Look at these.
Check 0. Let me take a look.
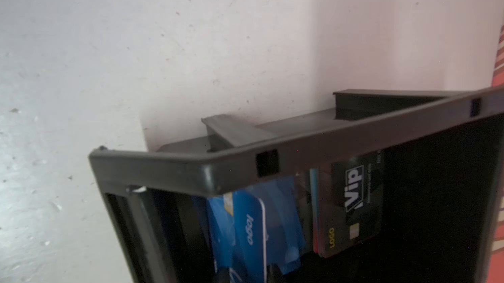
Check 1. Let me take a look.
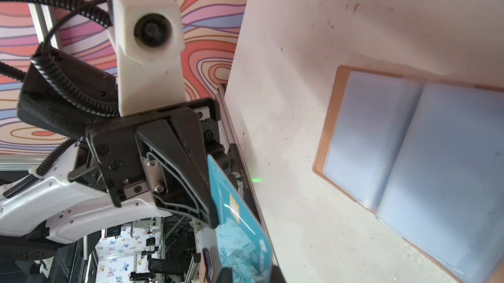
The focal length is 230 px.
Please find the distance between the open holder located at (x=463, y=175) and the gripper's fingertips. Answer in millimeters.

Approx. 134 millimeters

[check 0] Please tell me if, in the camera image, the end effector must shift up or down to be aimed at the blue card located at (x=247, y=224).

Up

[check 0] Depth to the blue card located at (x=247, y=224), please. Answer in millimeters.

Approx. 87 millimeters

